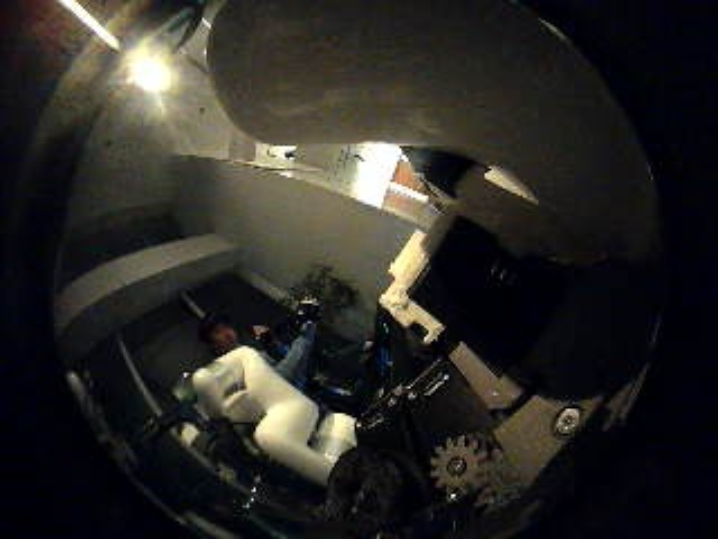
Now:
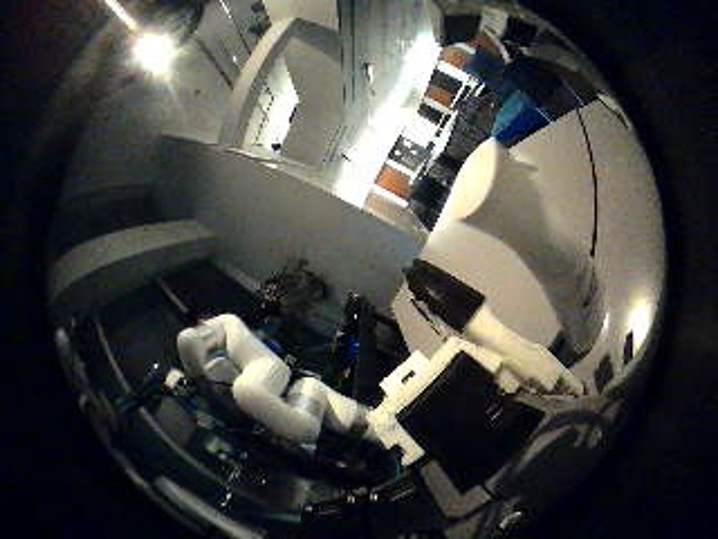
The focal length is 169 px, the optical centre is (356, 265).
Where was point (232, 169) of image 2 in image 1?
[248, 181]
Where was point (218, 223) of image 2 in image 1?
[240, 236]
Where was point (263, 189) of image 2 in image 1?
[281, 199]
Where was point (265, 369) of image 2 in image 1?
[288, 415]
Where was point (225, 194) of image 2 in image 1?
[243, 207]
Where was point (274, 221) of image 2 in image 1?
[295, 229]
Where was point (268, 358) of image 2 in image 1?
[291, 398]
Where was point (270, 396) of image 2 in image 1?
[295, 445]
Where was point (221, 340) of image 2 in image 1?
[238, 377]
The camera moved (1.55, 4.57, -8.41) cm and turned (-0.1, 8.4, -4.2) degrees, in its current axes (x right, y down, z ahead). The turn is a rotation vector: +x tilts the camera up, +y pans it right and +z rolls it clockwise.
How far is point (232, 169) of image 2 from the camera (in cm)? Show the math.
In image 1: (248, 181)
Lens distortion: too large to triangulate
Depth ~ 205.4 cm
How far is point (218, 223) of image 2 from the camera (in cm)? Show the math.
In image 1: (240, 236)
Lens distortion: too large to triangulate
Depth ~ 246.2 cm
